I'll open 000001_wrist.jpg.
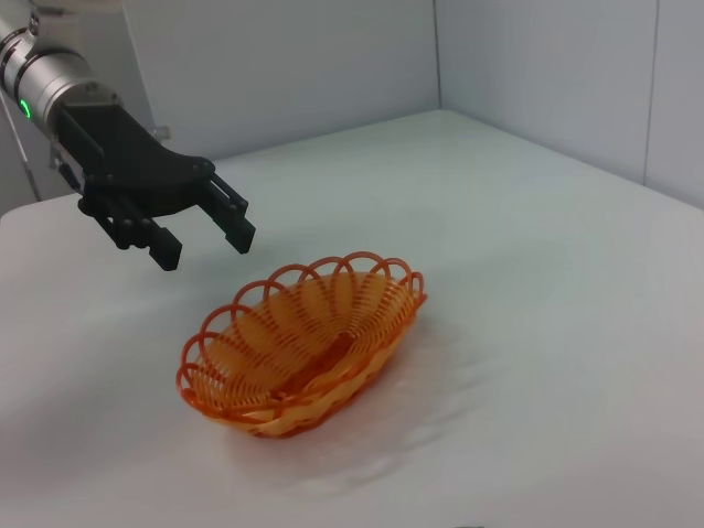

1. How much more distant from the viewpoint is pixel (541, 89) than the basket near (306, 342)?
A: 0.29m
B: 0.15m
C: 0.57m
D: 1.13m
A
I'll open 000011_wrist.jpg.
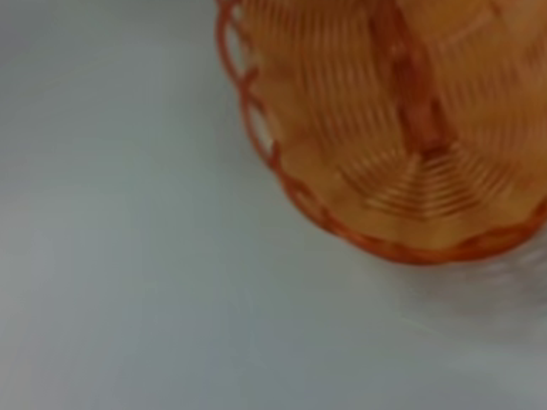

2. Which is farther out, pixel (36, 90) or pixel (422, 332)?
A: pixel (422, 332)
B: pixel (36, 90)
B
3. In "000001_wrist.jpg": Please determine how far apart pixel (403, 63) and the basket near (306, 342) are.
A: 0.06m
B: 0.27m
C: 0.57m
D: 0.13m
C
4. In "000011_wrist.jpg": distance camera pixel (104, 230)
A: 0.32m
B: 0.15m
A
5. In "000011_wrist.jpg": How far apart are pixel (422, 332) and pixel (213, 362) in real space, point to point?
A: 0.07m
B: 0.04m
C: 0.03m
A
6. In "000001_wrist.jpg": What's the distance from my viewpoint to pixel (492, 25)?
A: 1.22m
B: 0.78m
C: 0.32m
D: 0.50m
B
